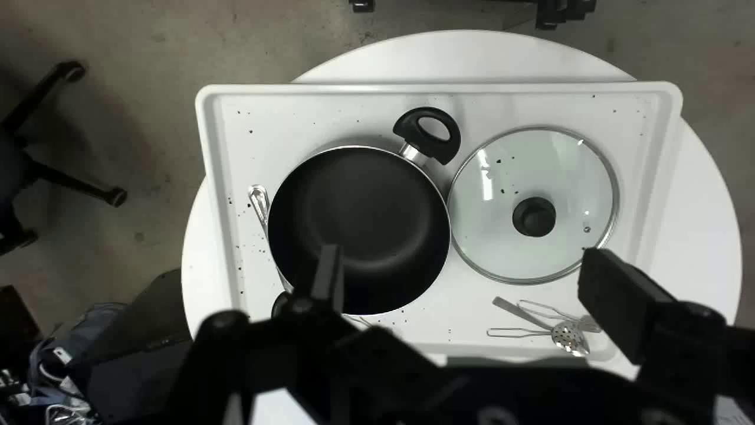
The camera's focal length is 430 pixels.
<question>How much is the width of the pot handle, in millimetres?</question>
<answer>57mm.</answer>
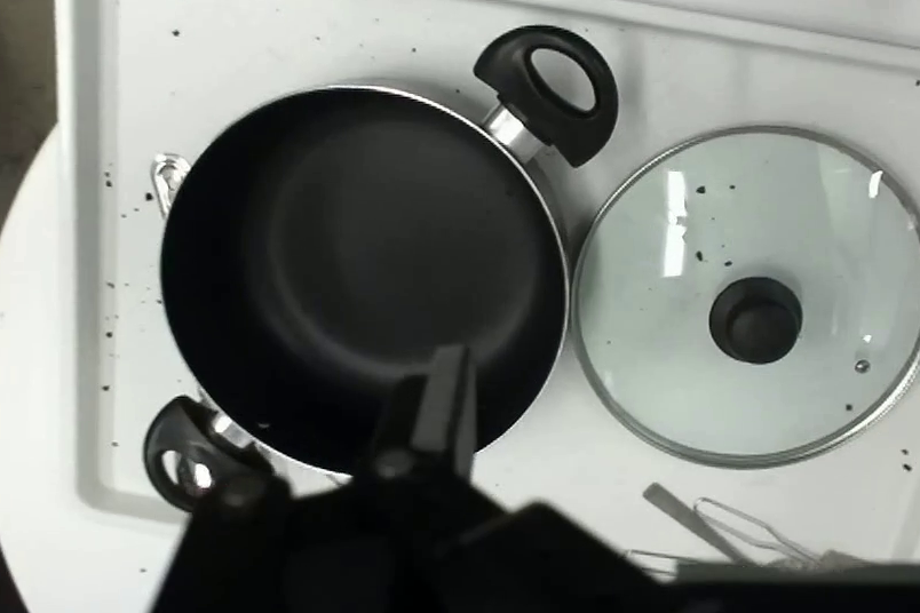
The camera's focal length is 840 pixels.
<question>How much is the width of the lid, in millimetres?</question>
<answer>249mm.</answer>
